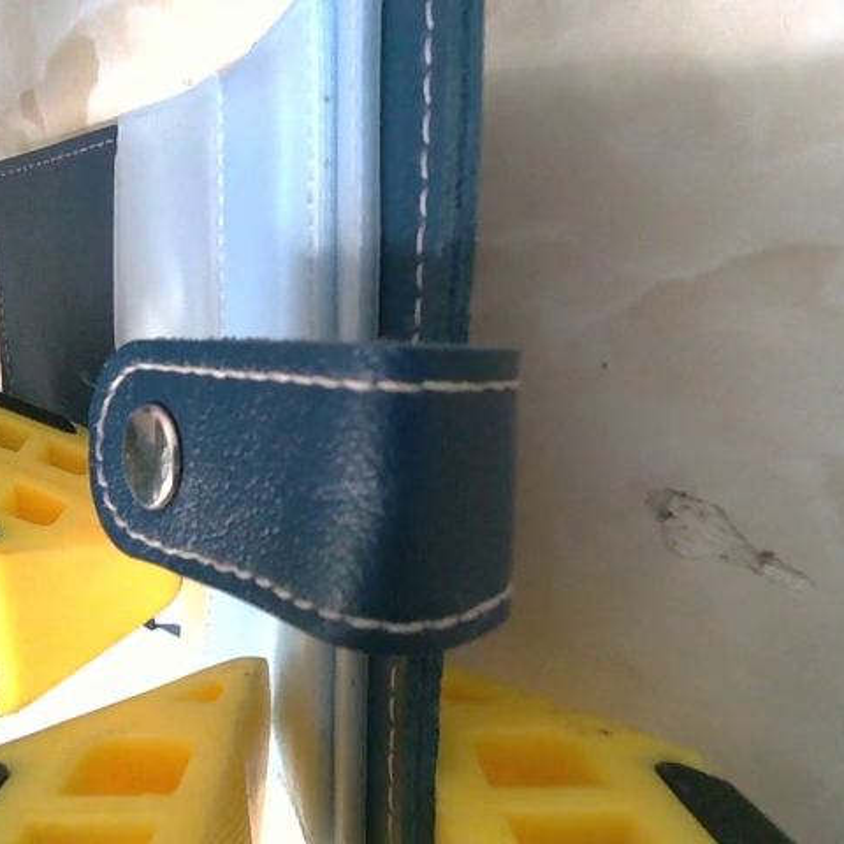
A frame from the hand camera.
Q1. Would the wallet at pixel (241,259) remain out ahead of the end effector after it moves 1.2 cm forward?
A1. Yes

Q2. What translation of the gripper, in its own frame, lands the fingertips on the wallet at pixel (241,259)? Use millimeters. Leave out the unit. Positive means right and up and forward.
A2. [-13, 52, 29]

